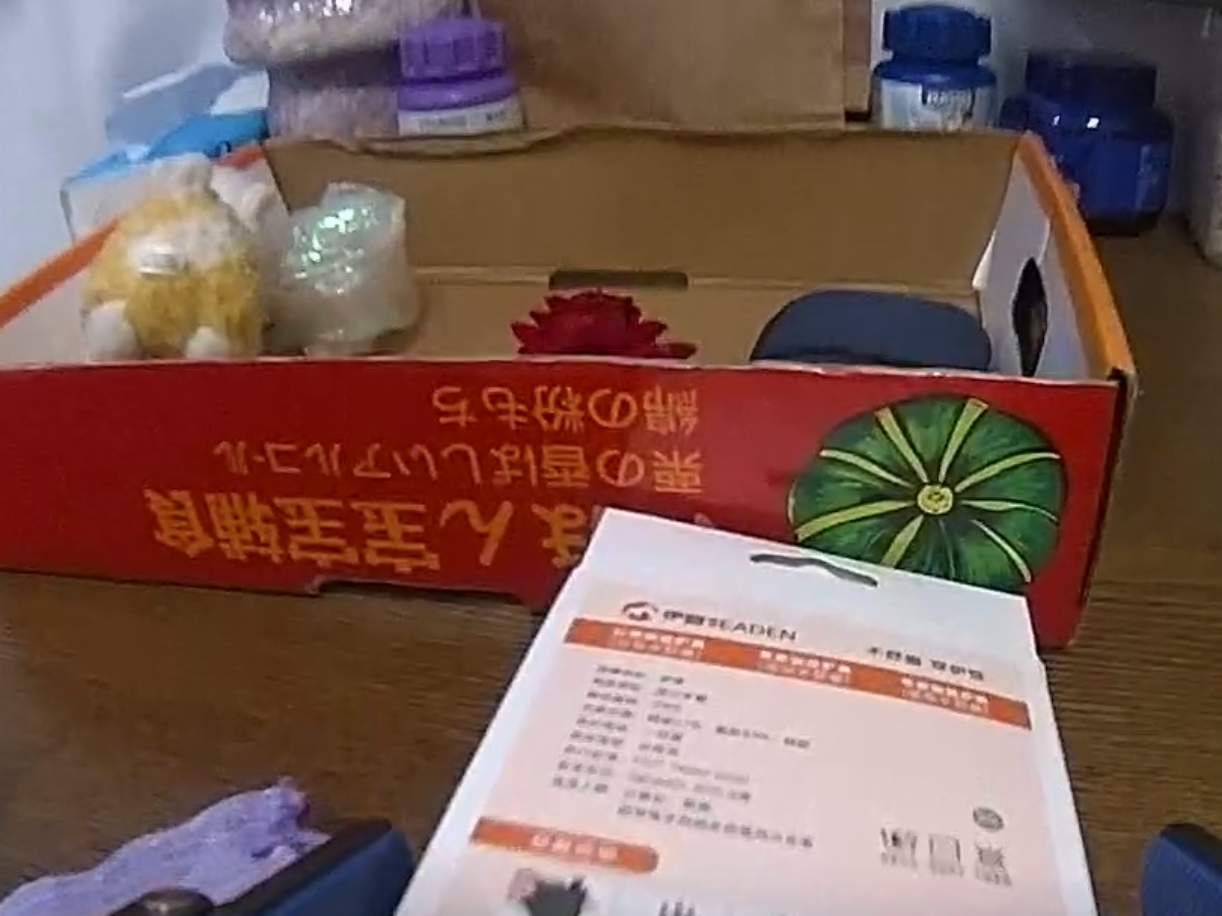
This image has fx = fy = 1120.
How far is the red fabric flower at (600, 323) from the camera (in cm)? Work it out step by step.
True size ≈ 4.7 cm
Edges: (519, 321), (666, 325)
Apparent size = √((666 − 519)² + (325 − 321)²) = 147 px
Distance from the camera = focal length × true size / apparent size = 1120 × 4.7 / 147 = 35.8 cm
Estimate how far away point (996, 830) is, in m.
0.164
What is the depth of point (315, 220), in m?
0.367
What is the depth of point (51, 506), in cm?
26.2
